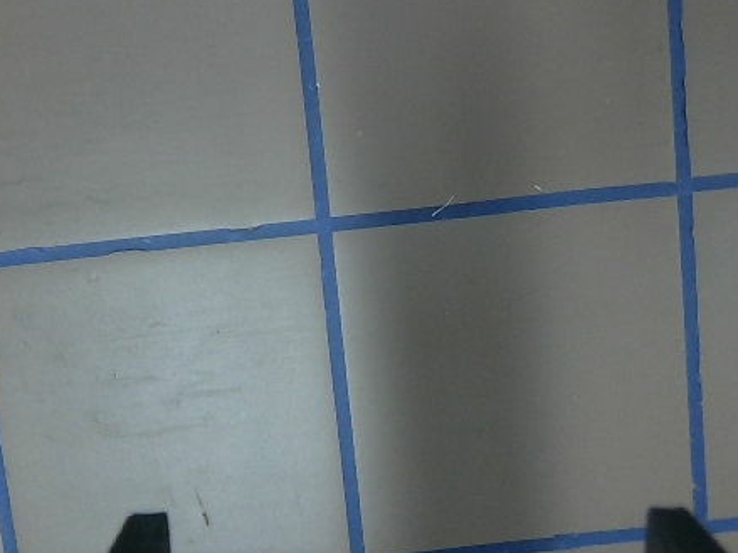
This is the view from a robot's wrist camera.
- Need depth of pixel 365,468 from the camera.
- 54.4 cm
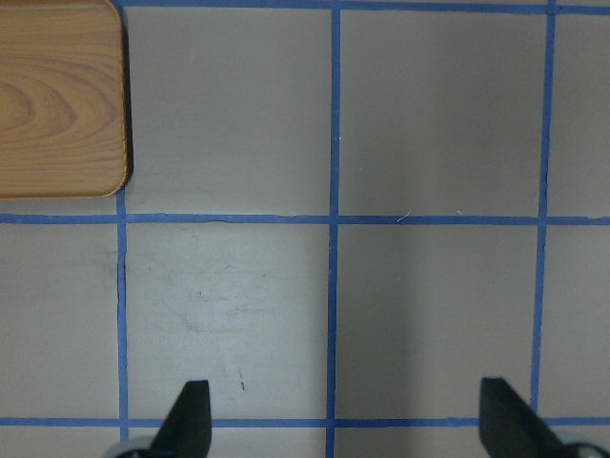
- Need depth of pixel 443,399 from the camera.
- 52.1 cm
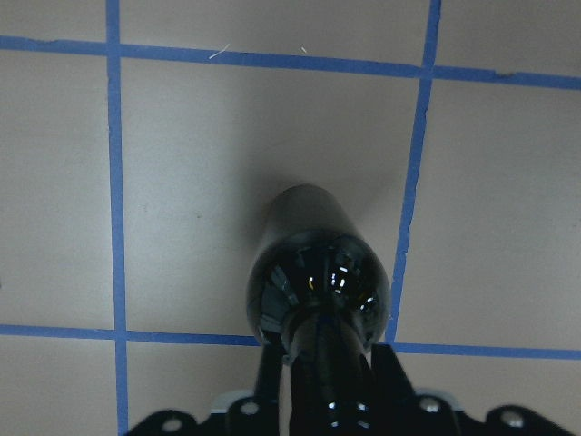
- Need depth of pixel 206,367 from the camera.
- 38.6 cm
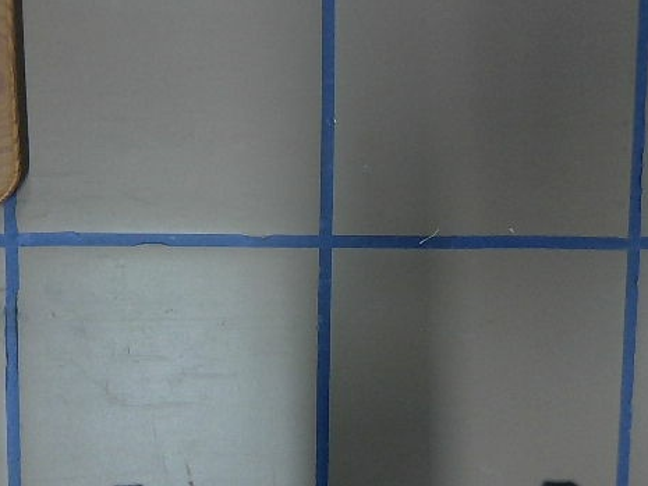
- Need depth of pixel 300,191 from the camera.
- 49.8 cm
